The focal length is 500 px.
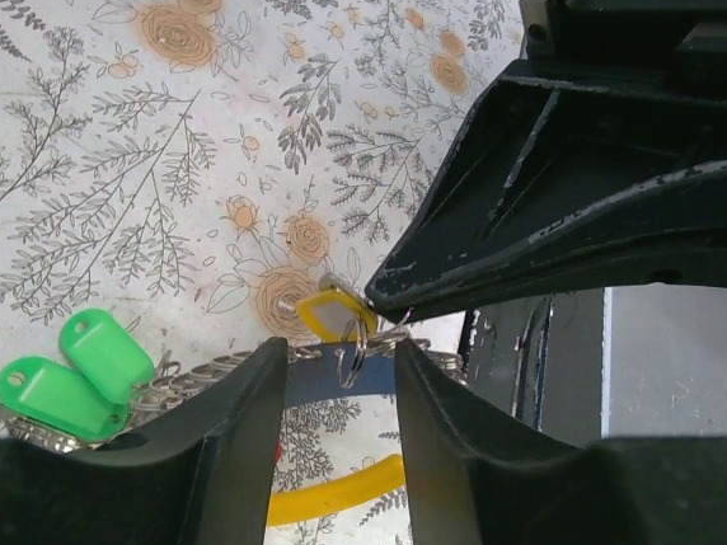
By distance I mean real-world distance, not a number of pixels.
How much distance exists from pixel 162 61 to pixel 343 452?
9.17 inches

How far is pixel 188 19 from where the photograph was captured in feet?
0.963

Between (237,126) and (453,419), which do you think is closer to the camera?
(453,419)

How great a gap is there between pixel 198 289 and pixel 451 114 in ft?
0.830

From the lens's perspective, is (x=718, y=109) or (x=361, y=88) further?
(x=361, y=88)

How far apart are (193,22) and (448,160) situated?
0.729 ft

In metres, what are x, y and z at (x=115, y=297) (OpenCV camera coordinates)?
(-0.110, 0.011, 0.214)

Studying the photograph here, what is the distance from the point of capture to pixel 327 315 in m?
0.167

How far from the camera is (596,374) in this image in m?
0.357

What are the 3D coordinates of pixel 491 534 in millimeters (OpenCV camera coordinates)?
(15, 31, 57)

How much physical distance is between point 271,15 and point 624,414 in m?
0.374

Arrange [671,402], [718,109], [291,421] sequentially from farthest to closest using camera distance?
[671,402], [291,421], [718,109]

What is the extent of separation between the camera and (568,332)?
0.358m

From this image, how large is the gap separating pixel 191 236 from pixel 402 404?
158 mm

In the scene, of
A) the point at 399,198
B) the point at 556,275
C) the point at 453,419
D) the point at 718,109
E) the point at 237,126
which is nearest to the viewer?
the point at 453,419

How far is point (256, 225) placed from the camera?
26.4cm

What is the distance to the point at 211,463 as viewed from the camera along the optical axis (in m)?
0.069

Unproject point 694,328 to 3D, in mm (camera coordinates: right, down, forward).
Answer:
(302, 51, 453)

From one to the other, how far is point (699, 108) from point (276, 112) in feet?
0.775

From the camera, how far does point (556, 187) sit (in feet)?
0.451

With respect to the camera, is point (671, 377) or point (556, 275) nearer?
point (556, 275)

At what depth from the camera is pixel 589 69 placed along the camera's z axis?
0.452 ft

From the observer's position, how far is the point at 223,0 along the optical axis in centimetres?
31.3
